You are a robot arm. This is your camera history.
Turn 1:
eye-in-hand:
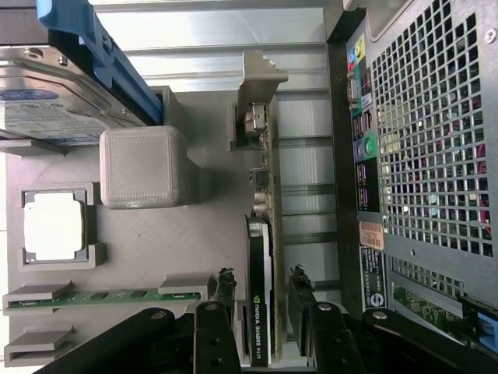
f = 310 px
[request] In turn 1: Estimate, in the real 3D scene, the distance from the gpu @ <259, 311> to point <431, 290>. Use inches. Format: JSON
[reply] {"value_in": 3.6}
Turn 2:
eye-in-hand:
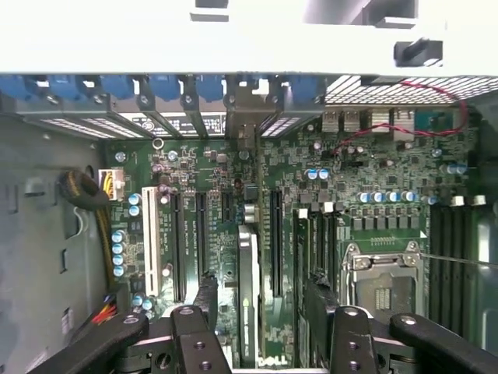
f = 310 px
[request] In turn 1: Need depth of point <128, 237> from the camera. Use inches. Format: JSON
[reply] {"value_in": 9.6}
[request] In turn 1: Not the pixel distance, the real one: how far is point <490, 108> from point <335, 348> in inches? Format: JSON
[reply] {"value_in": 3.9}
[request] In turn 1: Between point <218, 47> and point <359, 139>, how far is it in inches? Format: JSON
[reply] {"value_in": 5.4}
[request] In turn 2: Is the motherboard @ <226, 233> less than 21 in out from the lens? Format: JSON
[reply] {"value": true}
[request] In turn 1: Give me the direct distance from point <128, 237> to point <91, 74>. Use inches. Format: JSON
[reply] {"value_in": 6.0}
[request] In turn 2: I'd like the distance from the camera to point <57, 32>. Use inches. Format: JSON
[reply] {"value_in": 3.9}
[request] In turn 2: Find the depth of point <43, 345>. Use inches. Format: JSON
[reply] {"value_in": 6.6}
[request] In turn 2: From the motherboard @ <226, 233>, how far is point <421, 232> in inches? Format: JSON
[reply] {"value_in": 6.8}
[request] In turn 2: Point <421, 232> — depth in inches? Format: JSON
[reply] {"value_in": 10.7}
